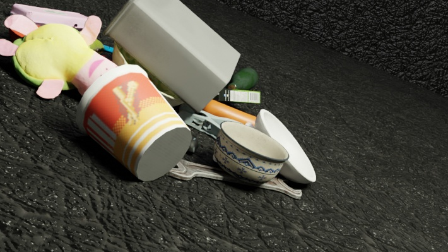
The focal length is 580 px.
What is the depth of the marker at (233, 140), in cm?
98.3
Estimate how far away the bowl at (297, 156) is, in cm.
100.5
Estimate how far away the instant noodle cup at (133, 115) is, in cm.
79.9
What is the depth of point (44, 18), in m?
1.281
